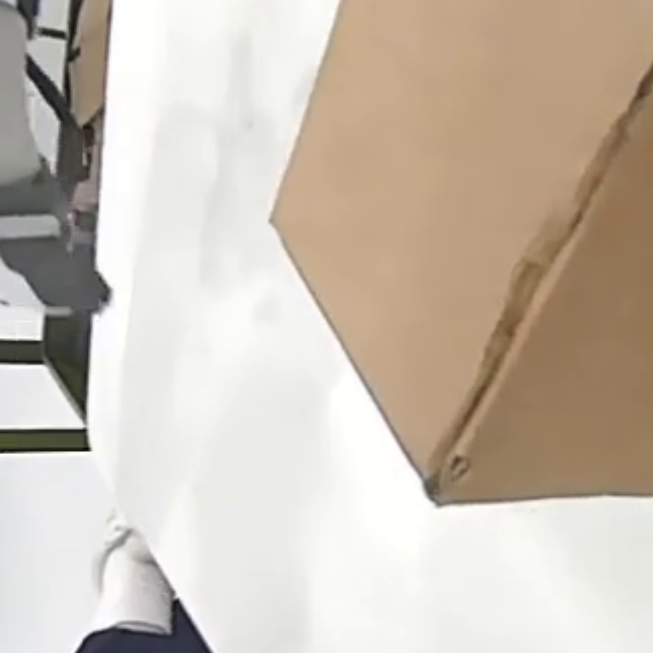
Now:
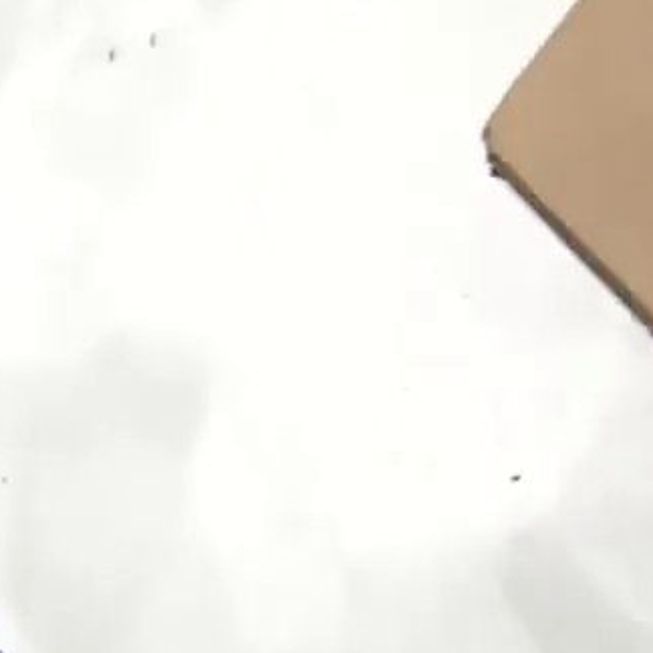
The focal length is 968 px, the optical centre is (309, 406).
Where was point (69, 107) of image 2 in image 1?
[213, 193]
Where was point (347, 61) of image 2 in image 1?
hidden
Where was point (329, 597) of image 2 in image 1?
[381, 588]
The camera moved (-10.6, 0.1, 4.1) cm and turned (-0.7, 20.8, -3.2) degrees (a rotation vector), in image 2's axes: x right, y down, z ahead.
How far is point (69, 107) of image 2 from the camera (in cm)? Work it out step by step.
Match in image 1: (213, 193)
Lens distortion: small
Without the rotation = (213, 193) rotated by (0.7, -20.8, 3.2) degrees = (-159, 140)
Disparity in x = -159 - 69 = -228 px
Pixels from centre = -159 - 309 = -468 px
Depth = (focal length * move right - pixels from centre * move ahead) / disparity = (968 * (-10.6) - (-468) * 4.1) / (-228) = (-10260.8 - (-1918.8)) / (-228) = -8342 / (-228) = 36.6 cm
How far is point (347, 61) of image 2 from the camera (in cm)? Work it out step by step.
Match in image 1: hidden, so can't triangulate
Depth ≈ 27.9 cm
